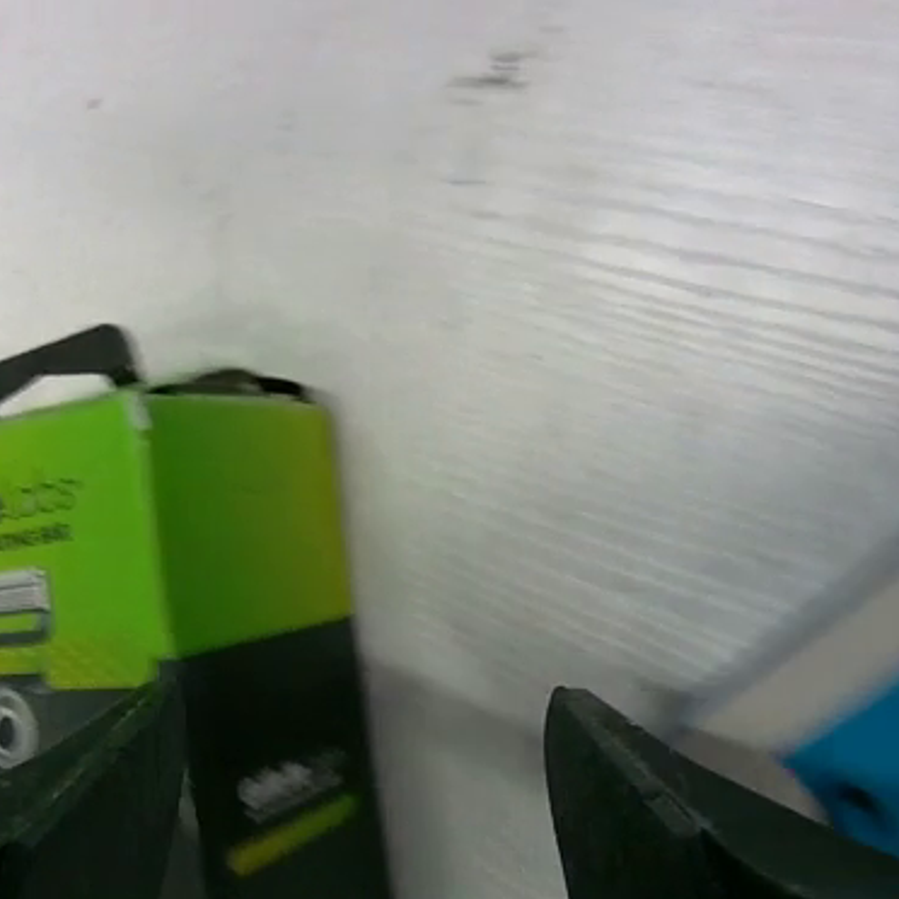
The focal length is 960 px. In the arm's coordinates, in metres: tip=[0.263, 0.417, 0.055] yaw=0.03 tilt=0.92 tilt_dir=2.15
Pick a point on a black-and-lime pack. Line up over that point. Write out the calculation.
Black-and-lime pack: pixel (71, 552)
Where the gripper would land: (481, 645)
Error right in the image ≈ -0.054 m
Error up in the image ≈ 0.020 m
Image right, in the arm's axes = (cos(yaw), sin(yaw)) = (cos(0.03), sin(0.03)) = (1.000, 0.030)
Image up, in the arm's axes = (-sin(yaw), cos(yaw)) = (-0.030, 1.000)
Move = error right × image right + error up × image up = -0.054 × (1.000, 0.030) + 0.020 × (-0.030, 1.000) = (-0.055, 0.018) m
Target = tip + move = (0.263, 0.417) + (-0.055, 0.018) = (0.208, 0.435) m
Length of the move = √((-0.055)² + 0.018²) = 0.058 m
Lined up before moving (within 0.02 m)? 0.058 ≥ 0.02, so no
